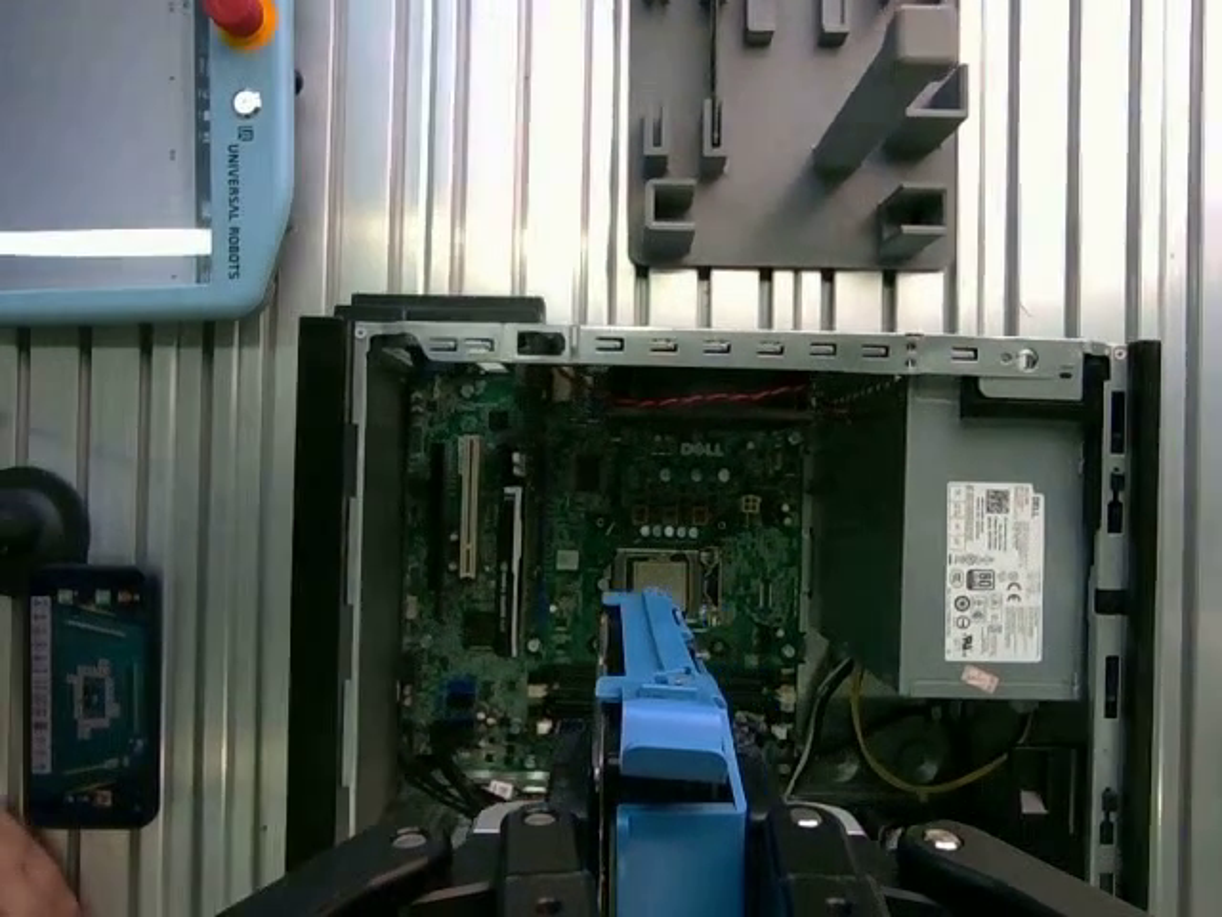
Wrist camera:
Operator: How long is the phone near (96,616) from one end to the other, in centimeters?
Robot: 16.5
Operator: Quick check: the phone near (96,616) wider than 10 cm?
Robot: nope
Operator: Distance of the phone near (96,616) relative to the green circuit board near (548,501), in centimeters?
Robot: 29.3
